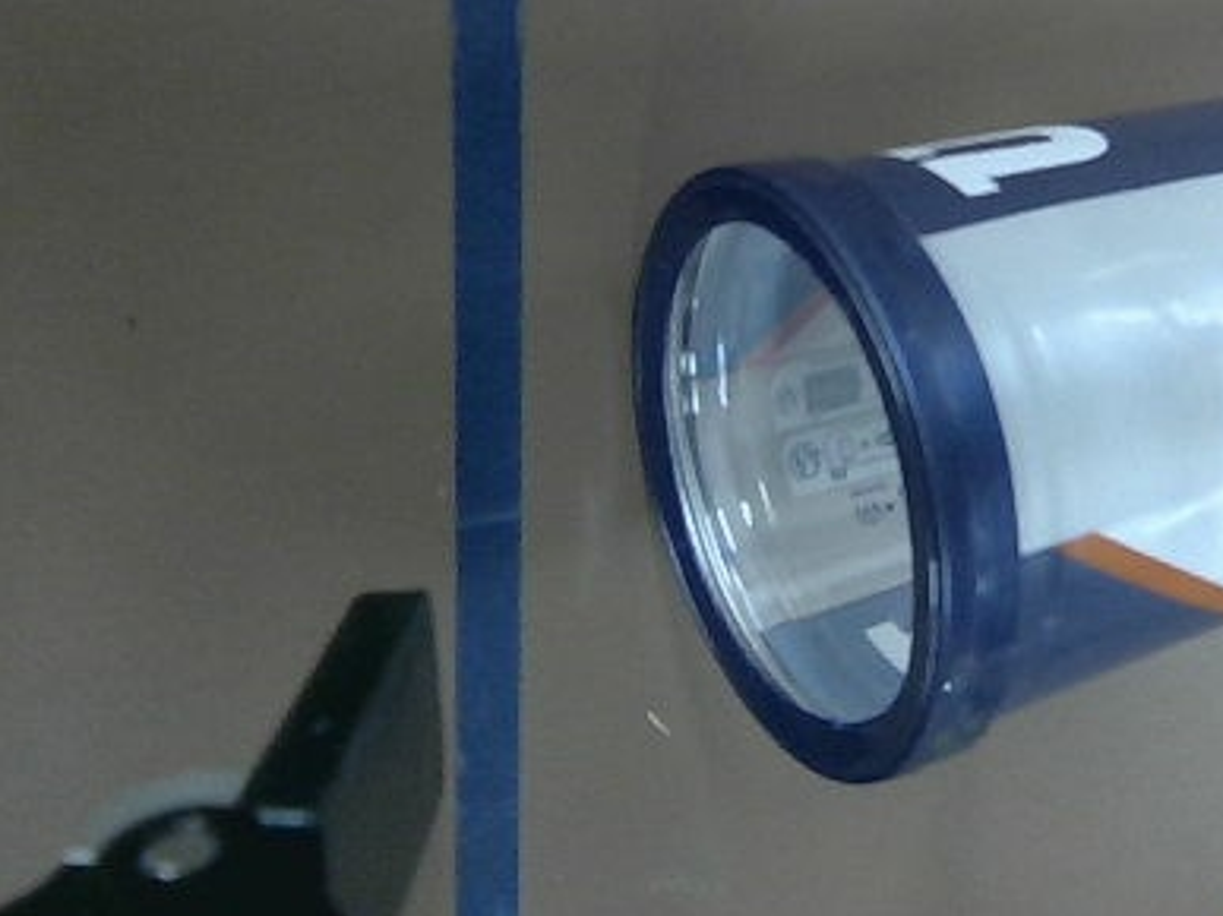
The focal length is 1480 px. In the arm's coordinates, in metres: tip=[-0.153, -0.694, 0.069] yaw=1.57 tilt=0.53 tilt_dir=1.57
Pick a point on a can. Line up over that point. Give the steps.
Can: pixel (1016, 409)
Spot straight below the gripper: (633, 453)
Offset right in the image ≈ 0.016 m
Offset up in the image ≈ 0.022 m
Image right, in the arm's axes = (cos(yaw), sin(yaw)) = (cos(1.57), sin(1.57)) = (0.001, 1.000)
Image up, in the arm's axes = (-sin(yaw), cos(yaw)) = (-1.000, 0.001)
Move = offset right * image right + offset up * image up = 0.016 * (0.001, 1.000) + 0.022 * (-1.000, 0.001) = (-0.022, 0.016) m
Target = tip + move = (-0.153, -0.694) + (-0.022, 0.016) = (-0.175, -0.678) m
Length of the move = sqrt((-0.022)^2 + 0.016^2) = 0.027 m
Lined up to begin with (within 0.02 m)? 0.027 >= 0.02, so no
